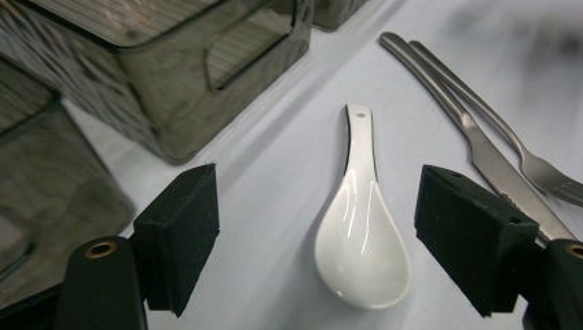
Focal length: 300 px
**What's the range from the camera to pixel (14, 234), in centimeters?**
10.3 cm

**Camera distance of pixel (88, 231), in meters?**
0.132 m

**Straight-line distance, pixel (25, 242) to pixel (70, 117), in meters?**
0.050 m

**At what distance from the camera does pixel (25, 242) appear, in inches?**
4.2 in

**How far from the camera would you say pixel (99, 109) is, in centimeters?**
17.4 cm

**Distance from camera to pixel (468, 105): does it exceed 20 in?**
No

